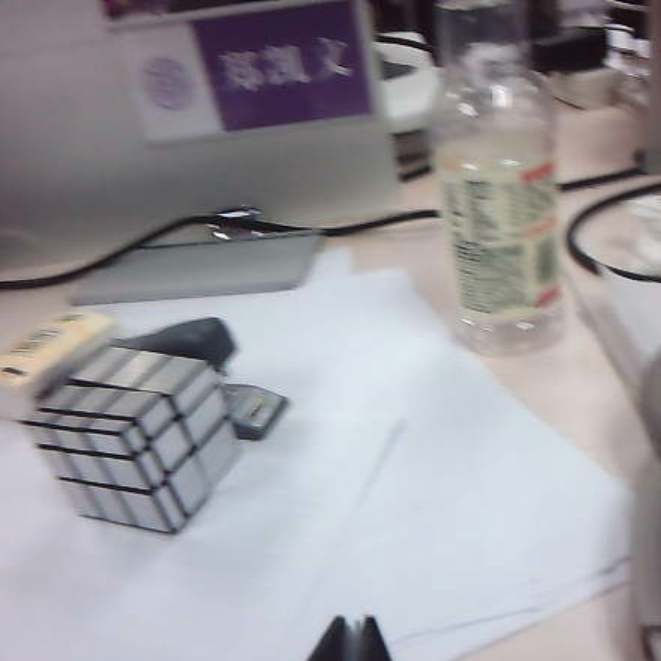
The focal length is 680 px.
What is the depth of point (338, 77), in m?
0.525
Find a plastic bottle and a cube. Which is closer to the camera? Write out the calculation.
Plastic bottle: at (499, 211), depth ≈ 34.2 cm
Cube: at (130, 434), depth ≈ 27.6 cm
Compare the depths: 27.6 < 34.2
Answer: cube
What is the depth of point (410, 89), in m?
0.716
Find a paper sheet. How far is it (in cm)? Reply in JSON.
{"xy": [378, 511], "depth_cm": 30.0}
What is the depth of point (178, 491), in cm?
30.1
